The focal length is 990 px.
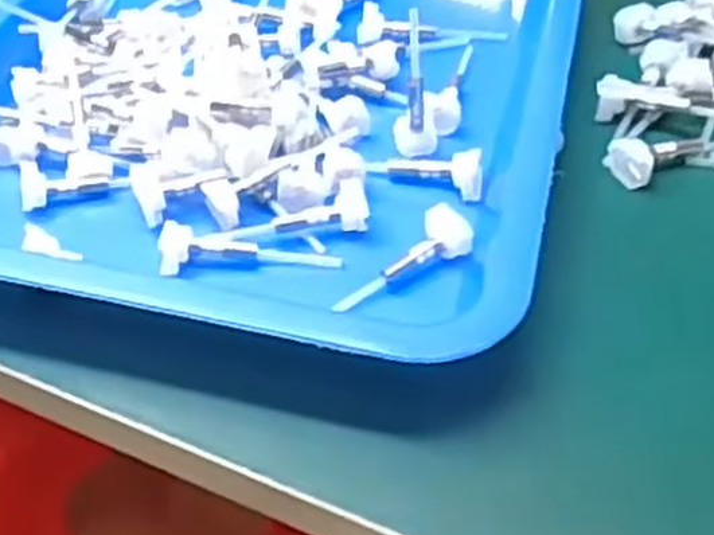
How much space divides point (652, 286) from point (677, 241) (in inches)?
1.09

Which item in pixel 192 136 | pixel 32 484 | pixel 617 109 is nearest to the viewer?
pixel 192 136

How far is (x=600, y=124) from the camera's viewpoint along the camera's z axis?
435mm

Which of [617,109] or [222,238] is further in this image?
[617,109]

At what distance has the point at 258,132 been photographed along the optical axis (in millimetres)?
396

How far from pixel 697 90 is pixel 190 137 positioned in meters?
0.213

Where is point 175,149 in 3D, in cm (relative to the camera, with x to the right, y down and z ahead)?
(-7.2, -4.7, 38.6)

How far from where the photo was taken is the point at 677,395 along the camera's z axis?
1.128 ft

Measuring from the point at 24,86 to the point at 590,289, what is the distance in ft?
0.807

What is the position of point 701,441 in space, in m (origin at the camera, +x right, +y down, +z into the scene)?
(0.108, 0.055, 0.339)

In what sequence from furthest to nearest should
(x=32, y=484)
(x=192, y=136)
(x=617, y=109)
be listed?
(x=32, y=484) > (x=617, y=109) > (x=192, y=136)

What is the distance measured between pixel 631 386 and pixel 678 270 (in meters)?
0.052

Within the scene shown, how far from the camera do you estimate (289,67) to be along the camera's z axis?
0.423m

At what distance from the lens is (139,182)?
1.241 ft

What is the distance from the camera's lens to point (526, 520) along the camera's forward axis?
1.107 feet

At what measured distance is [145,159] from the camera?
393 mm

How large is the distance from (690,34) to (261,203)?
0.203m

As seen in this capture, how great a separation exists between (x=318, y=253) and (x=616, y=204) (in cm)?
11.6

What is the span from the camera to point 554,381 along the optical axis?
345mm

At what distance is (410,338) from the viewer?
313mm

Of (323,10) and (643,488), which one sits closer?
(643,488)

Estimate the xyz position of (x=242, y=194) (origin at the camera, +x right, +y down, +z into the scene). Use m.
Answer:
(-0.045, -0.029, 0.382)

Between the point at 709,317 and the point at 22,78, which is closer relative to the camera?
the point at 709,317
